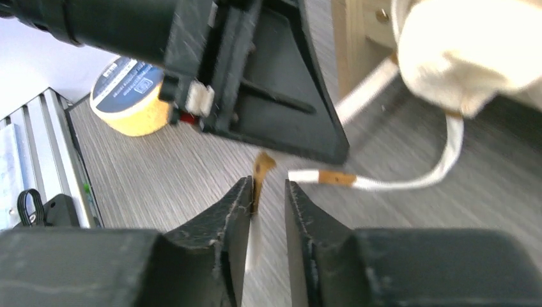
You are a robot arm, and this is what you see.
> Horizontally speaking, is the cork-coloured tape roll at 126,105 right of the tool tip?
No.
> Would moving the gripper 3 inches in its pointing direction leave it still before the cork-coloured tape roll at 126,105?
Yes.
